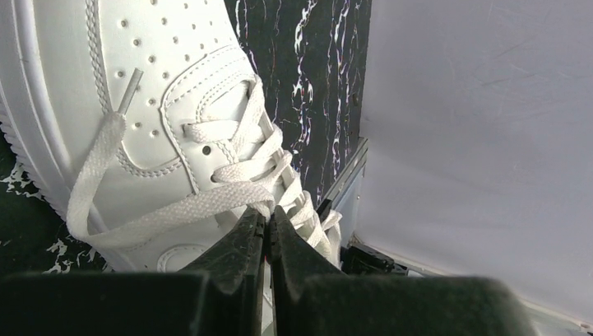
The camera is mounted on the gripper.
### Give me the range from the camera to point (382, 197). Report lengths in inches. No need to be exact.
30

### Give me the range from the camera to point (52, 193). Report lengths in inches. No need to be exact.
6

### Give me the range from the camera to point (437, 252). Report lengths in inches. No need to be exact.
30

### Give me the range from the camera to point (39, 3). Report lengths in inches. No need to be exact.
4

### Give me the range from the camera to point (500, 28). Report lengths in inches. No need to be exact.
20

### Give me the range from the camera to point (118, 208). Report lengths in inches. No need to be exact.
6

